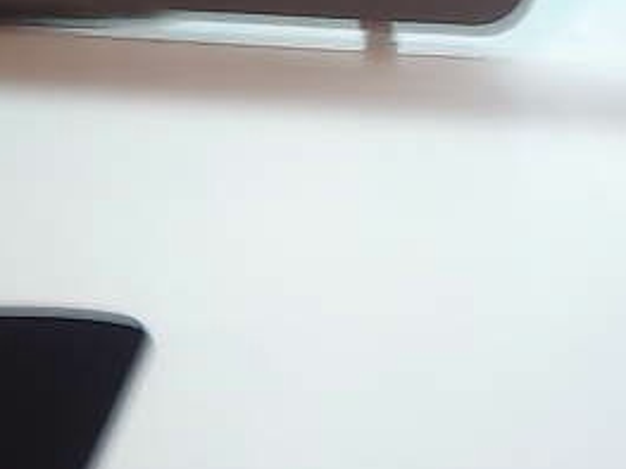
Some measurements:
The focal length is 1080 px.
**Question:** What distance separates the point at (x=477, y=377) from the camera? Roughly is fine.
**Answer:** 0.45 m from the camera.

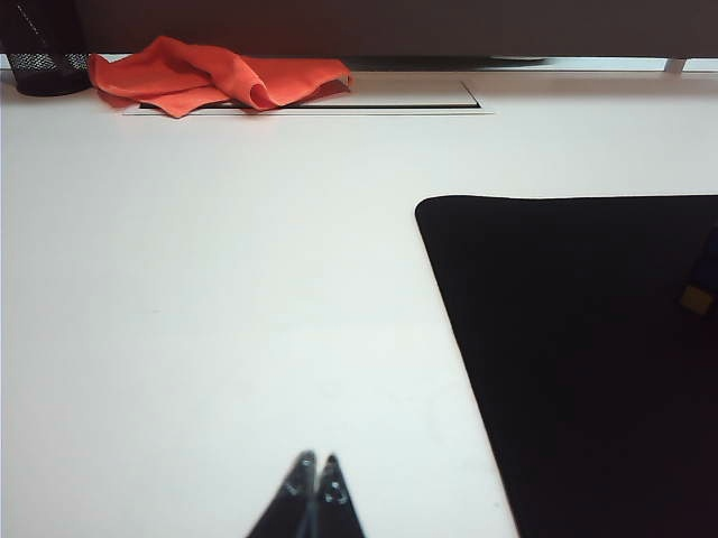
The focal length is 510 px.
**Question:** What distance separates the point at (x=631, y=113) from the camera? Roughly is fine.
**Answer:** 0.59 m from the camera.

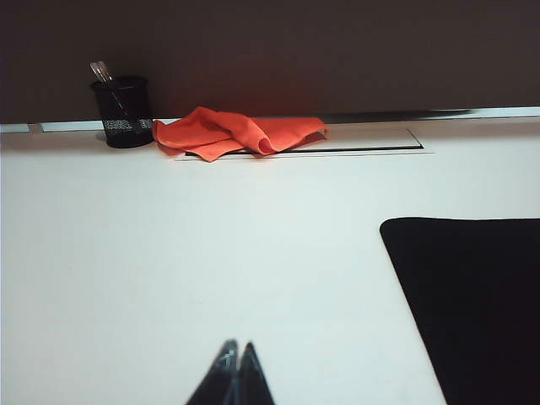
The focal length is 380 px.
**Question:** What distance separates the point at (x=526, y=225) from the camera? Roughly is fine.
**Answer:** 0.40 m from the camera.

